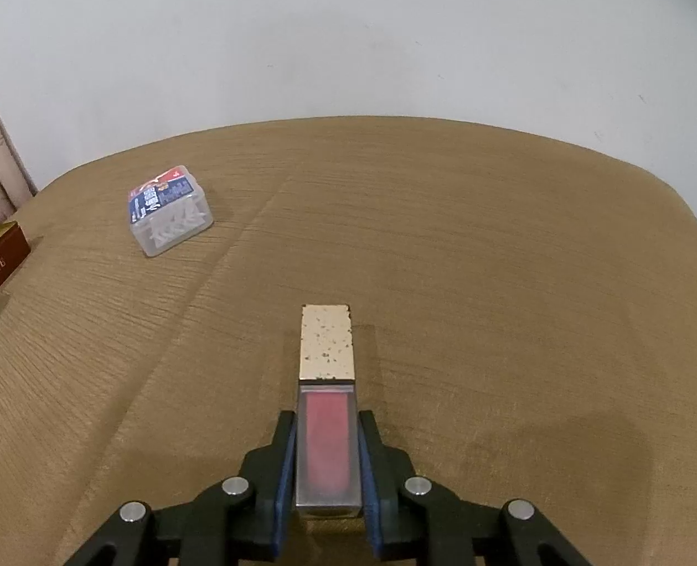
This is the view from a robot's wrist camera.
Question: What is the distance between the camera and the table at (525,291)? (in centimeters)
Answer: 19.8

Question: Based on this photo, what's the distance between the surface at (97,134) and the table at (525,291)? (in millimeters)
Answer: 860

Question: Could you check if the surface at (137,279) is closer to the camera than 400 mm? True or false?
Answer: true

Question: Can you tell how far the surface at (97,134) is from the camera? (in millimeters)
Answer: 574

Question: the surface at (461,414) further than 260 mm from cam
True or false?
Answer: false

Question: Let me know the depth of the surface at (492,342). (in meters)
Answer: 0.174

